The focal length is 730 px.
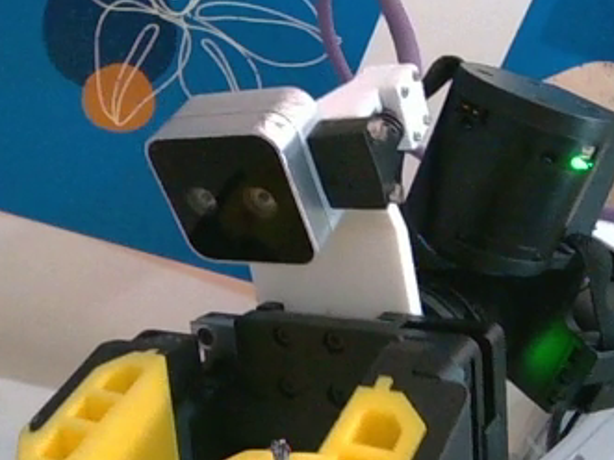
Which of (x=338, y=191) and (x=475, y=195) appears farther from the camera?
(x=475, y=195)

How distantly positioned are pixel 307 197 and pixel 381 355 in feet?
0.137

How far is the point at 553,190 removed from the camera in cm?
23.9

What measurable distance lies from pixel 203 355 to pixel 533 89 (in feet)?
0.466

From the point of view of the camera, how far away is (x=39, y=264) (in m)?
0.667

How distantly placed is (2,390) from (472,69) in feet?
1.729

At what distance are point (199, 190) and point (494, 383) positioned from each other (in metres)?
0.089

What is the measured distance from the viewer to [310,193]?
0.179 meters

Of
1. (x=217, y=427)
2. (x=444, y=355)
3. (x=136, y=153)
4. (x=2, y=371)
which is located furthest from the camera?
(x=2, y=371)

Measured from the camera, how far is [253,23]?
614 millimetres

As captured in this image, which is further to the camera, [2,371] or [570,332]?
[2,371]

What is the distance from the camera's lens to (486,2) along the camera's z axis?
0.642 m

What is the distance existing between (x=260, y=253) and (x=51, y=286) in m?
0.538

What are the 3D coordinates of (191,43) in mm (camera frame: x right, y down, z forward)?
(-98, -158, 612)

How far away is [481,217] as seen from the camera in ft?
0.802

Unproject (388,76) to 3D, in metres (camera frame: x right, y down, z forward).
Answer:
(0.021, -0.040, 0.191)

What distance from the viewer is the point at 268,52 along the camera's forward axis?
0.626 m

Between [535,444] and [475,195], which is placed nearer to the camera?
[475,195]

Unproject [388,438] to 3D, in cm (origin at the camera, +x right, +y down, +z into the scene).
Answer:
(1.7, 4.5, 15.9)

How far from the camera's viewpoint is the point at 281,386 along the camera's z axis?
0.674 ft

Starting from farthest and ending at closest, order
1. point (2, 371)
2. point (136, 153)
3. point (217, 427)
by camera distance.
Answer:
point (2, 371), point (136, 153), point (217, 427)

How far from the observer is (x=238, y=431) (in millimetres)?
216

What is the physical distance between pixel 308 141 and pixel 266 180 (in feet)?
0.046
